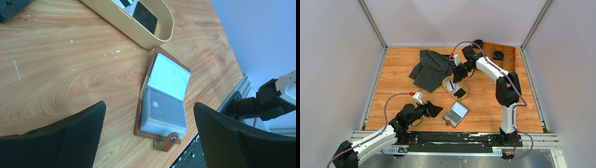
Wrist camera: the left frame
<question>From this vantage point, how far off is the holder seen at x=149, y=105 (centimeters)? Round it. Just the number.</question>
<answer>24</answer>
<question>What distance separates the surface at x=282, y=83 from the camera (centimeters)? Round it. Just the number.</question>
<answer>36</answer>
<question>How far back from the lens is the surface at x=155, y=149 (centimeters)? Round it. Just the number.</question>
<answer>24</answer>
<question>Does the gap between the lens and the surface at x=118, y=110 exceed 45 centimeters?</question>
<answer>nope</answer>
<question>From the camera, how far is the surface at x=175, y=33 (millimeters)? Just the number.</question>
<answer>377</answer>
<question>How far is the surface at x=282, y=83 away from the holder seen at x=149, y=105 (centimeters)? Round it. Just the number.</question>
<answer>34</answer>
